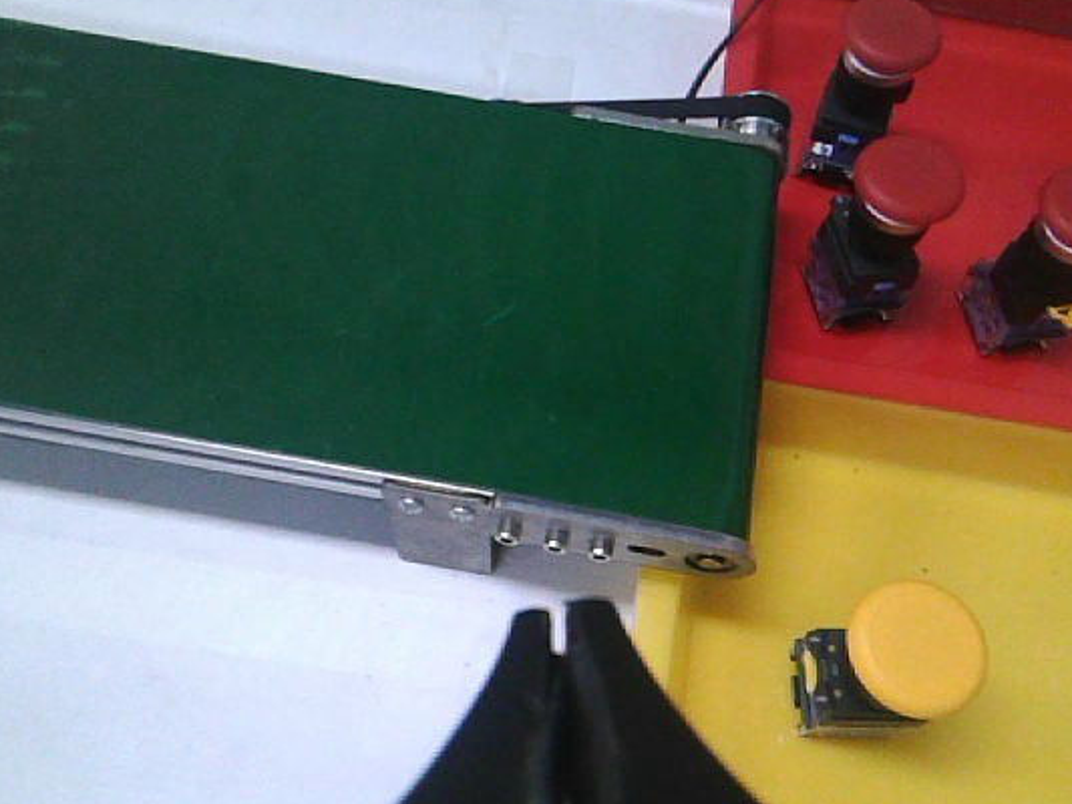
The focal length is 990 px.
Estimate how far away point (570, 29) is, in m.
0.474
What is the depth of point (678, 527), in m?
0.291
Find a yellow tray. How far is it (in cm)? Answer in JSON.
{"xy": [1050, 798], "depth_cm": 32.8}
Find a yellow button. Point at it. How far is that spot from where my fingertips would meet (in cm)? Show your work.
Where the fingertips would meet: pixel (579, 684), depth ≈ 11.7 cm
Yellow button: pixel (916, 646), depth ≈ 27.1 cm
Forward = object depth − fingertip depth = 27.1 − 11.7 = 15.4 cm
Right of the fingertips ≈ 9.5 cm
Down from the fingertips ≈ 3.1 cm
Straight-line distance = √(forward² + right² + down²) = √(15.4² + 9.5² + 3.1²) = 18.4 cm
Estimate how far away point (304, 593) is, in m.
0.348
